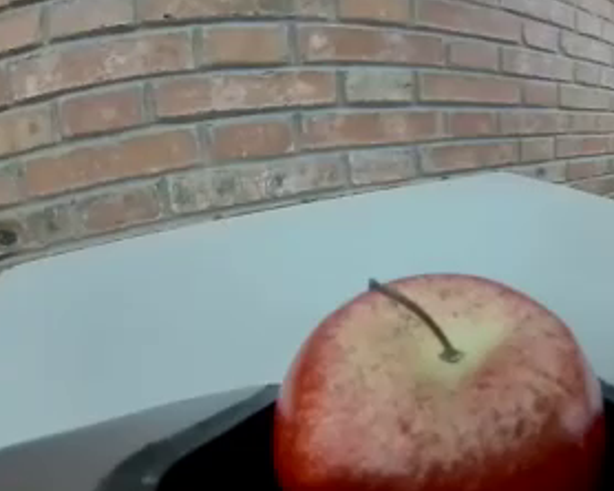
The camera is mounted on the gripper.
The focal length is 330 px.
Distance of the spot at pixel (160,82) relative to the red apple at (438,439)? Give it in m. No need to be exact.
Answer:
0.44
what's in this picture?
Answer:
a red apple with a brown stem sits close to the camera over something black, with a pale flat surface and a brick wall behind it.
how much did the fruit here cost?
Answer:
i can't tell what it cost from a photo.
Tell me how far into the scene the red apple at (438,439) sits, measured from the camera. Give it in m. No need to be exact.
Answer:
0.06
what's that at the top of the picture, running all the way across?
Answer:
it's a brick wall.
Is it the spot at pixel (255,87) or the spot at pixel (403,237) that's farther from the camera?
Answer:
spot at pixel (255,87)
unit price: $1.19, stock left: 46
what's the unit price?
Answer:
$1.19
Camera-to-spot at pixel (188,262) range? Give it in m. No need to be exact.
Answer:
0.35
